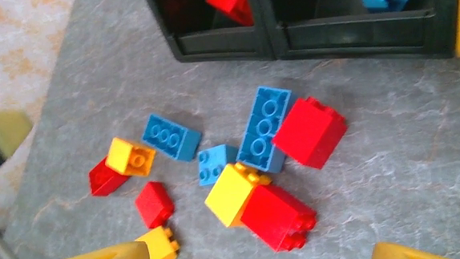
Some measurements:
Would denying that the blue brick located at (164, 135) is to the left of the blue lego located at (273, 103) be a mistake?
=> Yes
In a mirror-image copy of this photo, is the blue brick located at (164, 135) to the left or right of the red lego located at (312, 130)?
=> Right
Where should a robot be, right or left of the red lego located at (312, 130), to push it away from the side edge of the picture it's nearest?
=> Right
